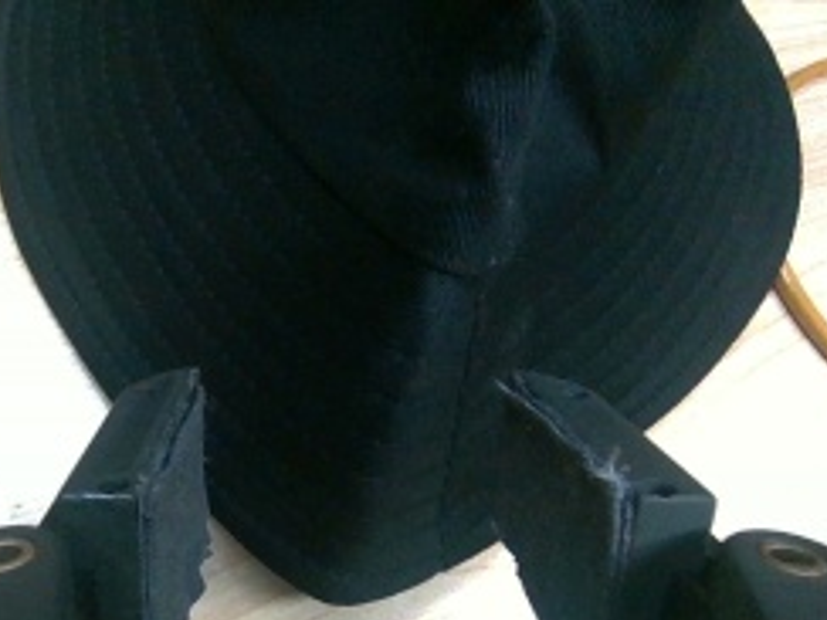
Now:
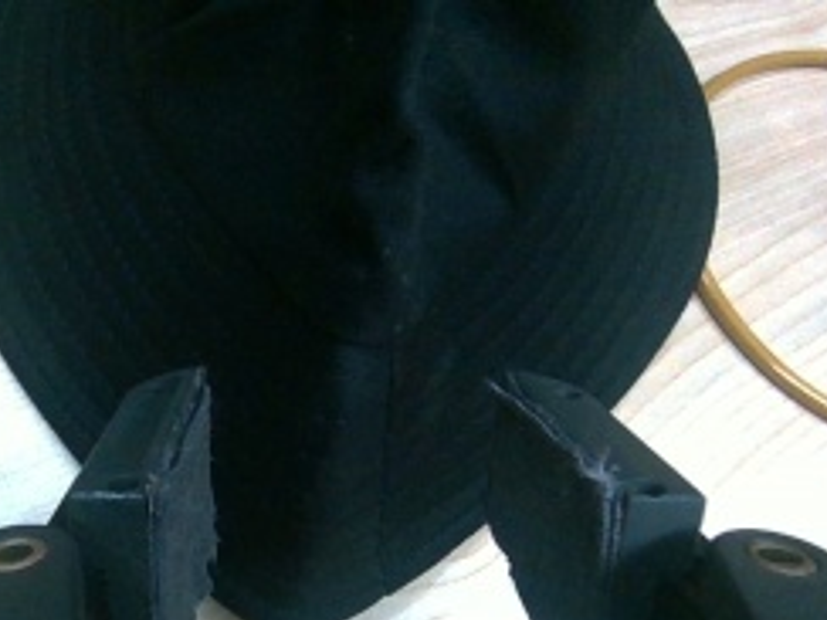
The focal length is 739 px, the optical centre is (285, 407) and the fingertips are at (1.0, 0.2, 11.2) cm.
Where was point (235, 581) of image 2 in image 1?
[286, 540]
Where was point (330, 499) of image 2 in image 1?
[399, 452]
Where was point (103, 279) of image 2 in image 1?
[156, 213]
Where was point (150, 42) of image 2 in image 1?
out of view
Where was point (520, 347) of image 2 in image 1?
[594, 321]
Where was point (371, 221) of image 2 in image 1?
[482, 128]
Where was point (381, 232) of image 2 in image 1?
[493, 140]
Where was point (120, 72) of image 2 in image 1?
[189, 1]
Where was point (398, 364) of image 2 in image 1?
[483, 307]
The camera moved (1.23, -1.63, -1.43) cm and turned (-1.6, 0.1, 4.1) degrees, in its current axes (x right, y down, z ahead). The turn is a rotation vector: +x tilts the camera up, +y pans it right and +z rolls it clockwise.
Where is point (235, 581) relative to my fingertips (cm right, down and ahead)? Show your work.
In image 1: (286, 540)
Lens distortion: small
With the camera's turn undone = (286, 540) rotated by (1.6, -0.1, -4.1) degrees = (293, 518)
Parallax in y = 518 − 581 = -63 px
Pixels from centre = 518 − 407 = 111 px
Depth = (focal length × move down − pixels from centre × move ahead) ÷ parallax = (739 × (-1.63) − 111 × (-1.43)) ÷ (-63) = (-1204.57 − (-158.73)) ÷ (-63) = -1045.84 ÷ (-63) = 16.6 cm
Right of the camera = (x − centre x) × depth ÷ focal length = (235 − 285) × 16.6 ÷ 739 = -1.1 cm
Down from the camera = (y − centre y) × depth ÷ focal length = (581 − 407) × 16.6 ÷ 739 = 3.9 cm
From the fingertips = (right, down, depth) − fingertips = (-1.1, 3.9, 16.6) − (1.0, 0.2, 11.2) = (-2.1, 3.7, 5.4) cm
Would the fingertips close on that exact spot? no
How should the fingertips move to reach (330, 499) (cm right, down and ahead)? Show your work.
In image 1: (399, 452)
Lens distortion: small
With the camera's turn undone = (399, 452) rotated by (1.6, -0.1, -4.1) degrees = (400, 423)
Parallax in y = 423 − 499 = -76 px
Pixels from centre = 423 − 407 = 16 px
Depth = (focal length × move down − pixels from centre × move ahead) ÷ parallax = (739 × (-1.63) − 16 × (-1.43)) ÷ (-76) = (-1204.57 − (-22.88)) ÷ (-76) = -1181.69 ÷ (-76) = 15.5 cm
Right of the camera = (x − centre x) × depth ÷ focal length = (330 − 285) × 15.5 ÷ 739 = 0.9 cm
Down from the camera = (y − centre y) × depth ÷ focal length = (499 − 407) × 15.5 ÷ 739 = 1.9 cm
From the fingertips = (right, down, depth) − fingertips = (0.9, 1.9, 15.5) − (1.0, 0.2, 11.2) = (-0.1, 1.7, 4.3) cm
Would the fingertips close on that exact spot? no
